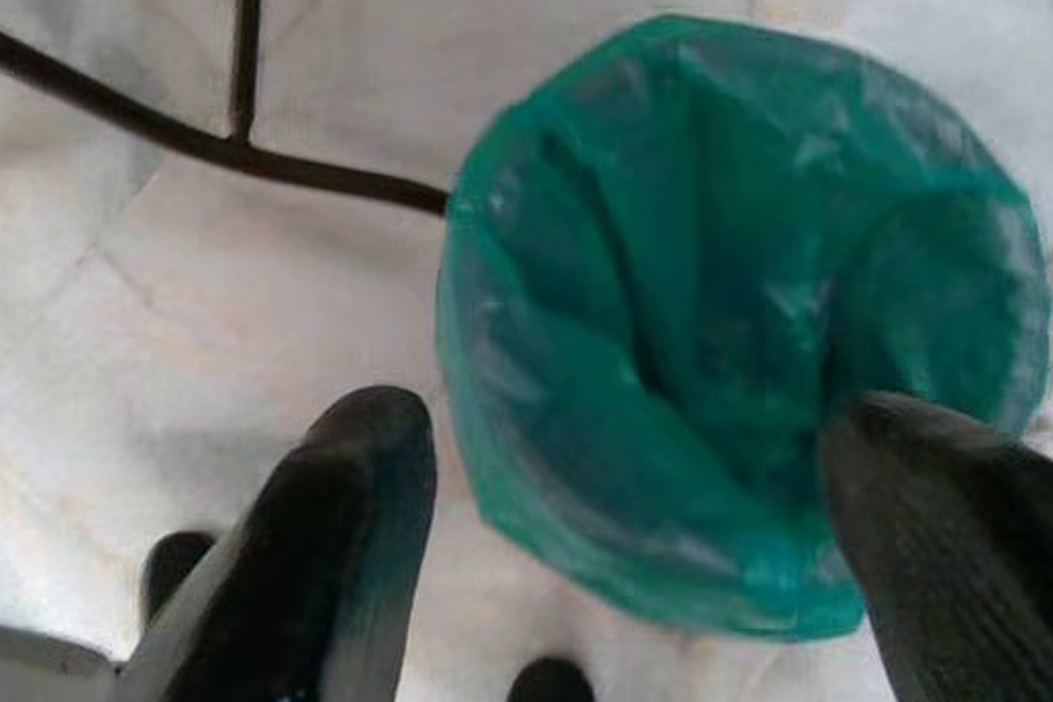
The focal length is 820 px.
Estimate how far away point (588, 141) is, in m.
0.41
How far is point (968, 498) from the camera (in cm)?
7.0
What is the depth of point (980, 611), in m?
0.07
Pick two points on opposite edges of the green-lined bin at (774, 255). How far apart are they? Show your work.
Real size ≈ 29.7 cm
Endpoints: (526, 549), (919, 85)
Apparent size = sqrt((919 - 526)^2 + (549 - 85)^2) = 608 px
